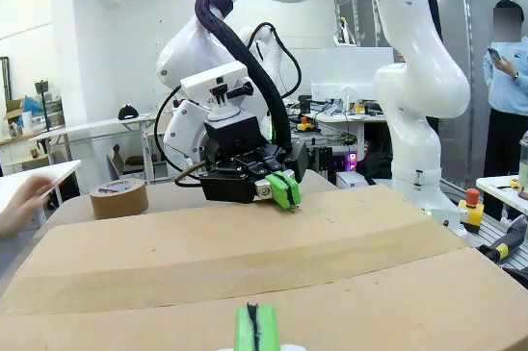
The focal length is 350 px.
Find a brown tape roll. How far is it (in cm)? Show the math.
Pixel: (118, 198)
Opposite edges: (91, 202), (147, 194)
Apparent size = sqrt((147 - 91)**2 + (202 - 194)**2) = 57 px
Real size ~ 10.4 cm
Distance from the camera = focal length * real size / apparent size = 350 * 10.4 / 57 = 63.9 cm
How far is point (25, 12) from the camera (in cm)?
406.1
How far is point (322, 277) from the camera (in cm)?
20.7
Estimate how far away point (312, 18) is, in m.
4.56
